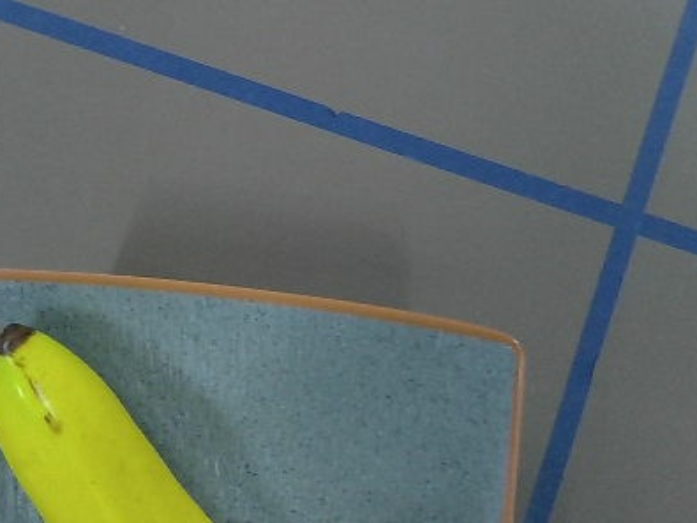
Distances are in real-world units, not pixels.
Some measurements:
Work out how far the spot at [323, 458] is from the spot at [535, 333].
about 0.11 m
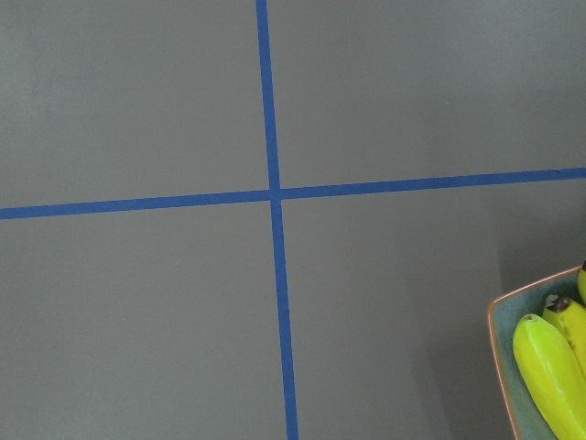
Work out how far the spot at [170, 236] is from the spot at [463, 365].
about 0.29 m
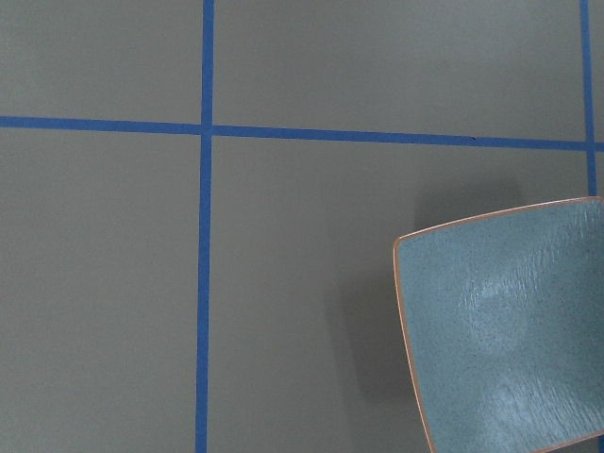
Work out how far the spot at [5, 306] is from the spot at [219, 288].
about 0.18 m
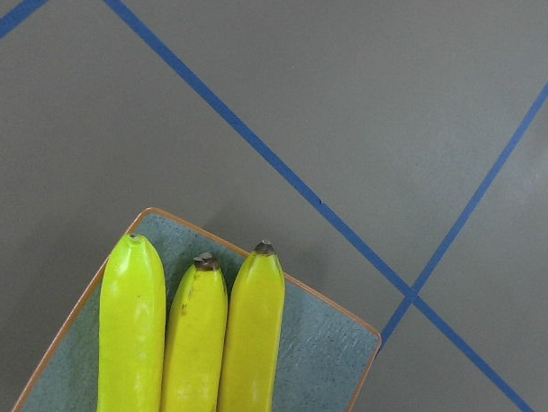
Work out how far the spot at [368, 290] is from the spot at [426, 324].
about 0.08 m
